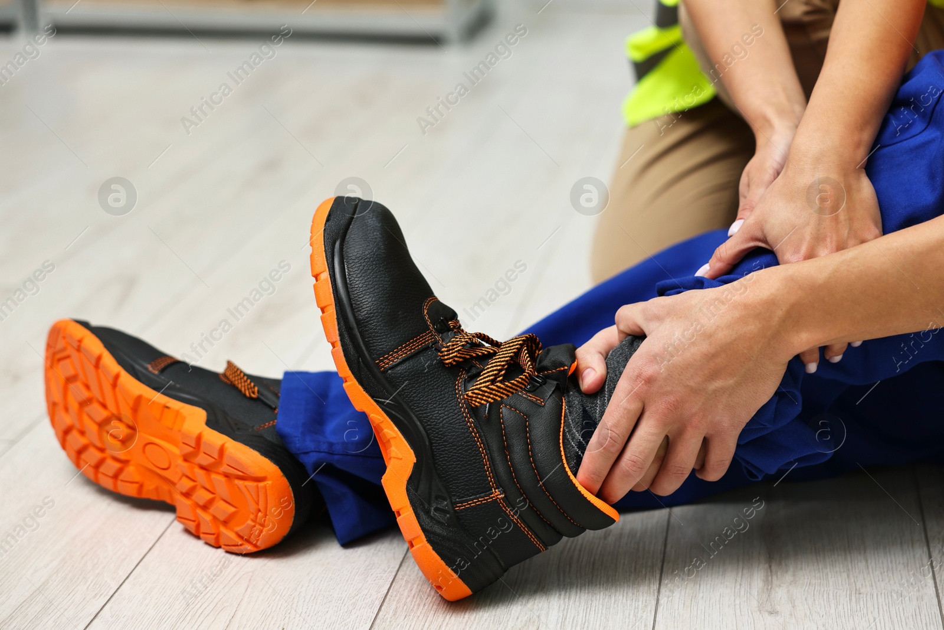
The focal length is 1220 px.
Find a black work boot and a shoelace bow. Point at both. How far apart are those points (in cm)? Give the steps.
Black work boot: pixel (446, 407), depth: about 85.4 cm
Shoelace bow: pixel (495, 365), depth: about 86.2 cm
Difference across the image: about 4.5 cm
Depth difference = 86.2 - 85.4 = 0.8 cm
Total distance = sqrt(difference across the image^2 + depth difference^2) = sqrt(4.5^2 + 0.8^2) = 4.6 cm
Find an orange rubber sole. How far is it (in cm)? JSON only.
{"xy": [380, 430], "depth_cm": 85.7}
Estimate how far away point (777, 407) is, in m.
0.813
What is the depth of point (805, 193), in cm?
84.2
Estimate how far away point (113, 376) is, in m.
0.949
